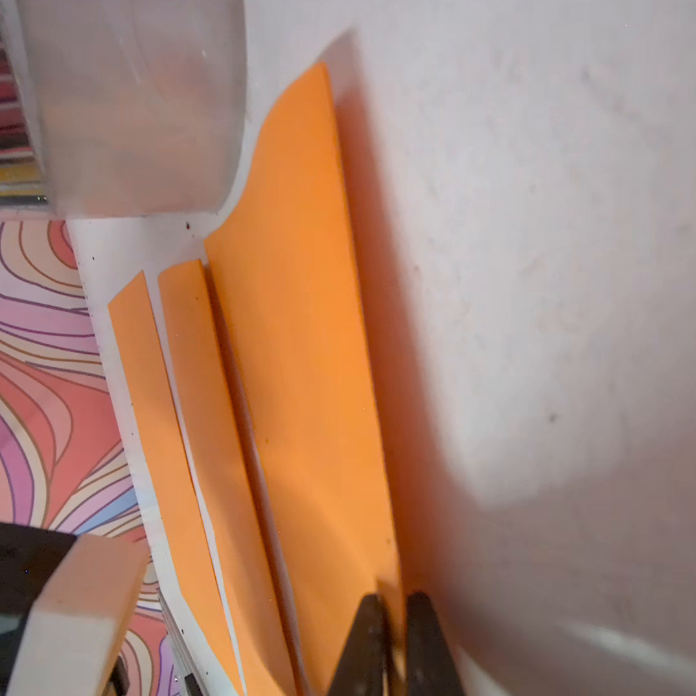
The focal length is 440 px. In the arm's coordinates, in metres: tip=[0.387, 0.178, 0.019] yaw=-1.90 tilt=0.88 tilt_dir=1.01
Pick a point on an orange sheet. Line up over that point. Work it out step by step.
Orange sheet: at (253, 587)
Spot straight below the gripper: (406, 617)
Offset right in the picture ≈ -0.127 m
Offset up in the picture ≈ -0.083 m (measured in the arm's xy plane; from this camera angle, the point appears above the landing spot)
Picture right, in the arm's axes = (cos(yaw), sin(yaw)) = (cos(-1.90), sin(-1.90)) = (-0.323, -0.946)
Picture up, in the arm's axes = (-sin(yaw), cos(yaw)) = (0.946, -0.323)
Move = offset right * picture right + offset up * picture up = -0.127 * (-0.323, -0.946) + (-0.083) * (0.946, -0.323) = (-0.037, 0.147) m
Target = tip + move = (0.387, 0.178) + (-0.037, 0.147) = (0.350, 0.325) m
Length of the move = sqrt((-0.037)^2 + 0.147^2) = 0.152 m
Lined up before the move (within 0.02 m)? 0.152 >= 0.02, so no
